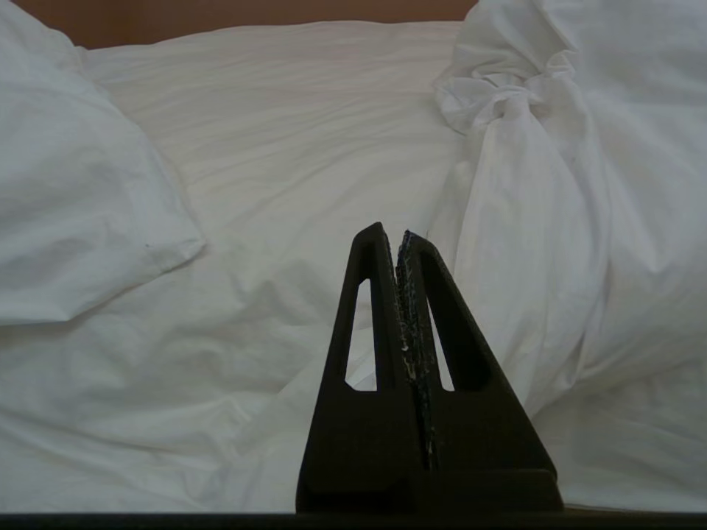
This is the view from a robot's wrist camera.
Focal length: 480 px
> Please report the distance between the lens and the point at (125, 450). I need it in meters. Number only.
0.414
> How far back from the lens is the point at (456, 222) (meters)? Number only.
0.341
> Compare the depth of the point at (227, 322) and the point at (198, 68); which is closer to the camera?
point at (227, 322)
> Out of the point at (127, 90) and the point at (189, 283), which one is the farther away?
point at (127, 90)
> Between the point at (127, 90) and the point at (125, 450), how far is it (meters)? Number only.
0.608
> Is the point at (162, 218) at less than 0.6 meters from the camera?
yep
